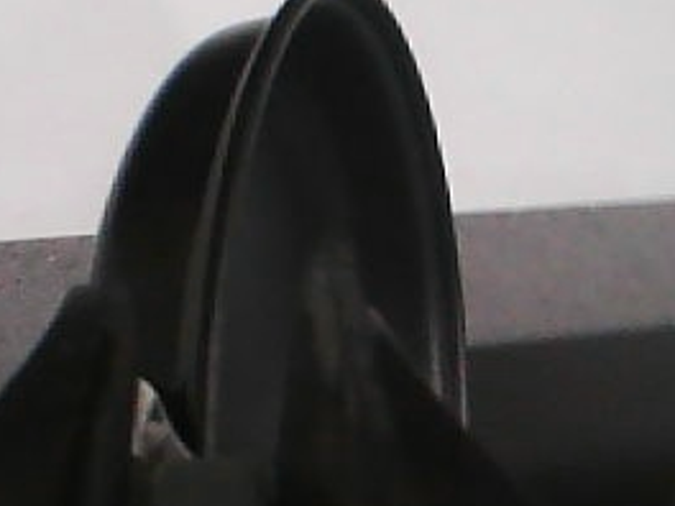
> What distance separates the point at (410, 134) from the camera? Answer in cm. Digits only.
26.2
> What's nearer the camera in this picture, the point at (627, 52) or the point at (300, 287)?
point at (300, 287)
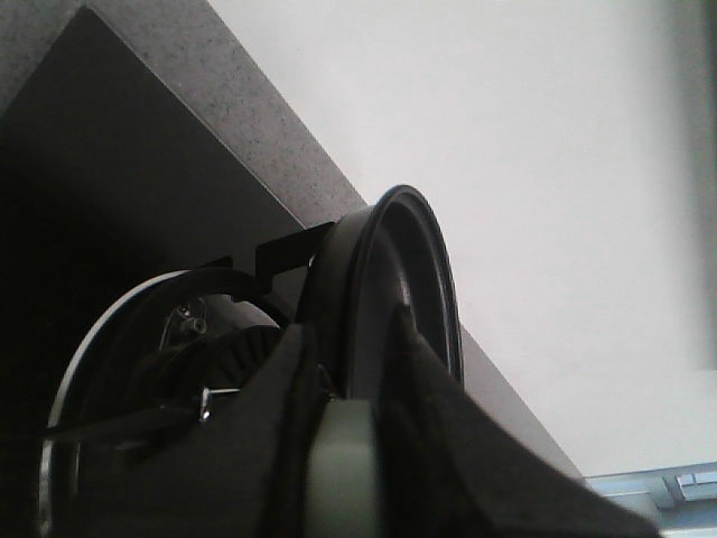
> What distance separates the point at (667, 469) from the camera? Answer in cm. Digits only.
106.2
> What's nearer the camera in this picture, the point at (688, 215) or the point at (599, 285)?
point at (688, 215)
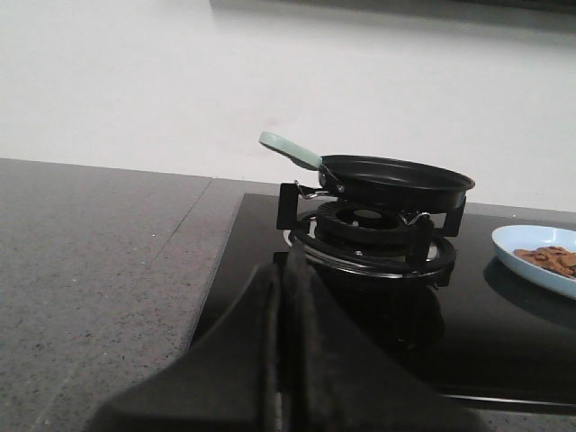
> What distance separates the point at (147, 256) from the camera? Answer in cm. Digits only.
41.6
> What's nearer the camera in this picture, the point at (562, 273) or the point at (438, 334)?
point at (438, 334)
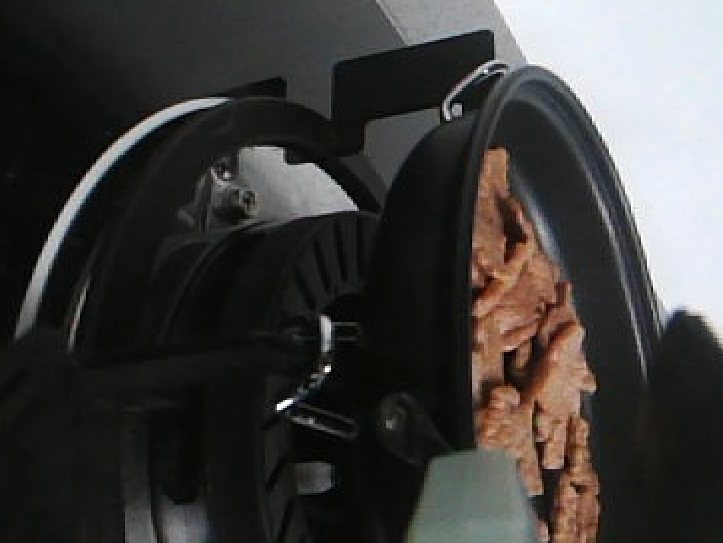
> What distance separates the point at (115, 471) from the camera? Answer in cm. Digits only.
19.4
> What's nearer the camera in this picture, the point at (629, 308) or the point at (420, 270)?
point at (420, 270)
